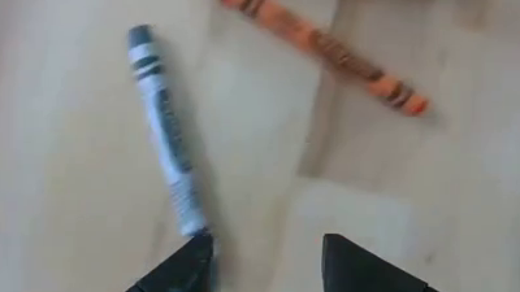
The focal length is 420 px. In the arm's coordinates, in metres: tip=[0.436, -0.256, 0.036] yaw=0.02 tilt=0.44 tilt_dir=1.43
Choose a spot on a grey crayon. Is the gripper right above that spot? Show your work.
Grey crayon: pixel (163, 127)
Going straight down, the gripper lands at: (254, 246)
Offset right in the image ≈ -0.031 m
Offset up in the image ≈ 0.041 m
Image right, in the arm's axes = (cos(yaw), sin(yaw)) = (cos(0.02), sin(0.02)) = (1.000, 0.020)
Image up, in the arm's axes = (-sin(yaw), cos(yaw)) = (-0.020, 1.000)
Move = offset right × image right + offset up × image up = -0.031 × (1.000, 0.020) + 0.041 × (-0.020, 1.000) = (-0.032, 0.040) m
Target = tip + move = (0.436, -0.256) + (-0.032, 0.040) = (0.404, -0.216) m
Distance to move = √((-0.032)² + 0.040²) = 0.051 m
Lined up (within 0.02 m)? 0.051 ≥ 0.02, so no
